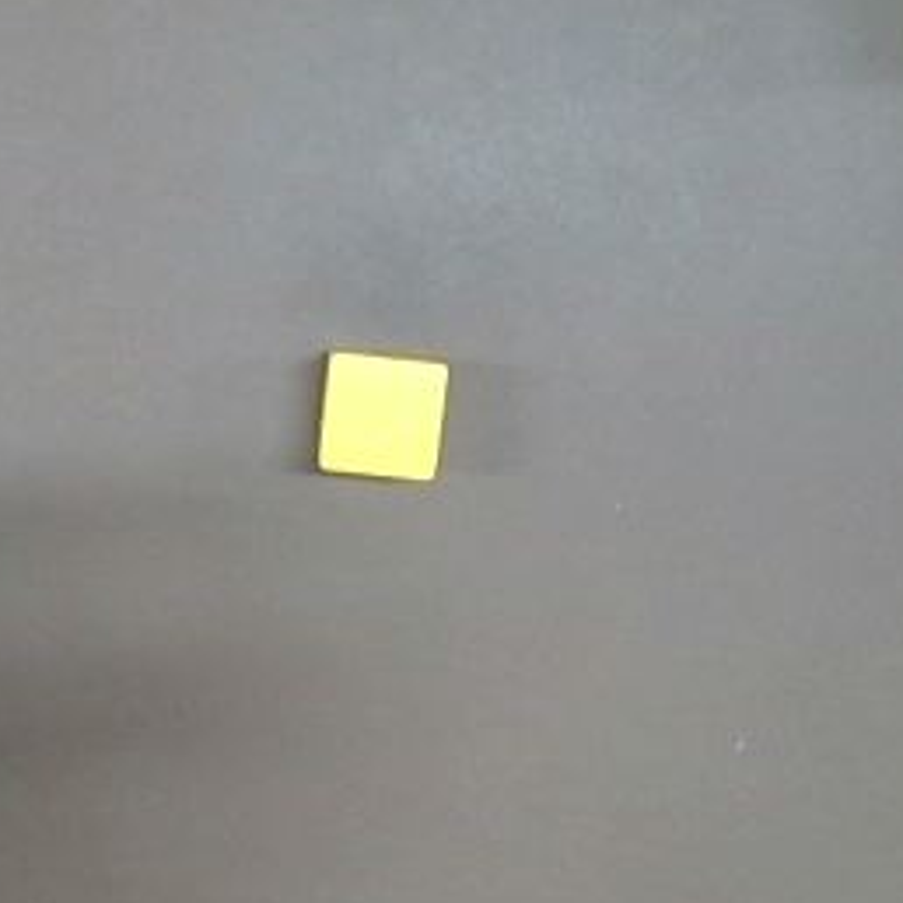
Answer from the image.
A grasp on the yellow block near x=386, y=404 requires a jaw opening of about 5.2 centimetres.
